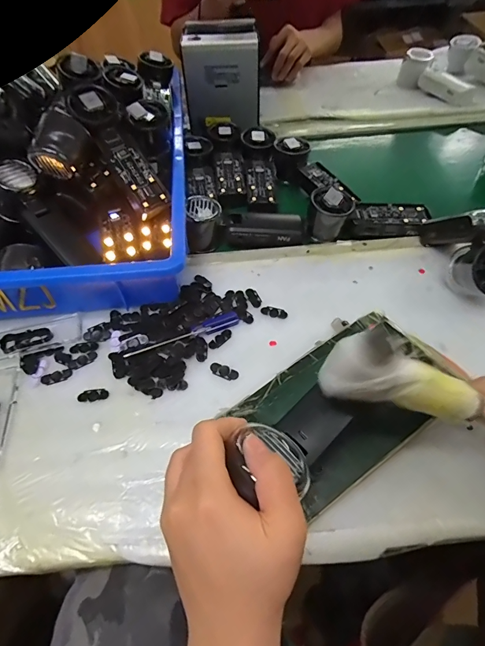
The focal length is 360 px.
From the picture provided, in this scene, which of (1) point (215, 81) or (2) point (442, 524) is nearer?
(2) point (442, 524)

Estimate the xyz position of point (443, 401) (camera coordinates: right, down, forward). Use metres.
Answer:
(0.140, 0.055, 0.254)

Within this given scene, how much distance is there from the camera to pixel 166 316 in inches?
15.85

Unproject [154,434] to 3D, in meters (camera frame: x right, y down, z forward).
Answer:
(-0.079, 0.100, 0.328)

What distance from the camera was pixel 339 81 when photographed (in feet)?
2.723

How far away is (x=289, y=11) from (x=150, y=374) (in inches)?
41.80

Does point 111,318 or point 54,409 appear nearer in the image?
point 54,409

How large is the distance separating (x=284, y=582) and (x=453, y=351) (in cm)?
28.4

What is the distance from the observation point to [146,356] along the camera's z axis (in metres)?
0.374

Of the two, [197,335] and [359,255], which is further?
[359,255]

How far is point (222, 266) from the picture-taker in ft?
1.518

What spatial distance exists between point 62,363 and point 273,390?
223mm

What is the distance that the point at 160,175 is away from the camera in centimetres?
50.1

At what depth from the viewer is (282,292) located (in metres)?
0.424

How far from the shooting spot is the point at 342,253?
46.8 centimetres

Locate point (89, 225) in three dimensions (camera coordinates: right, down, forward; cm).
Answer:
(-19.5, -12.4, 46.4)

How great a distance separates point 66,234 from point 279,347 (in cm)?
29.0

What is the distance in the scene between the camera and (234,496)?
0.196m

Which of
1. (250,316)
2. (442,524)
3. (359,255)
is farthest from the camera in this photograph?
(359,255)

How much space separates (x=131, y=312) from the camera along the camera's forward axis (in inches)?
16.42

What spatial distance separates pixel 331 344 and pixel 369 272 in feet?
0.440

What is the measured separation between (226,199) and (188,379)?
29.9 centimetres

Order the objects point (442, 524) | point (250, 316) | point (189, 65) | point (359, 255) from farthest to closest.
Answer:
point (189, 65), point (359, 255), point (250, 316), point (442, 524)
